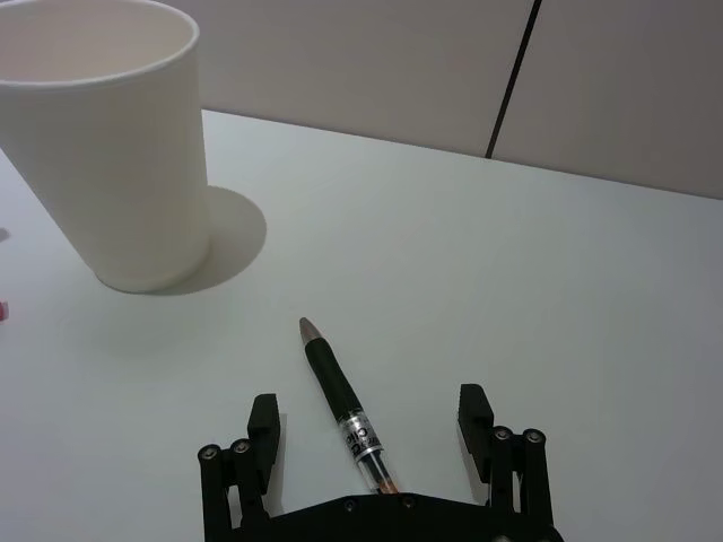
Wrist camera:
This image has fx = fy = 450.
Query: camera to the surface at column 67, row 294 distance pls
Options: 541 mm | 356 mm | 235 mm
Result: 235 mm
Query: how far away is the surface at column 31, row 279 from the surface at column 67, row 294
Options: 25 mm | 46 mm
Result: 25 mm
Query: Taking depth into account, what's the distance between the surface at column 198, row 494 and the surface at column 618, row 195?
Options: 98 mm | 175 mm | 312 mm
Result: 312 mm
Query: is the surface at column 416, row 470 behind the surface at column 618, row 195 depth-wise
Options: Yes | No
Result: No
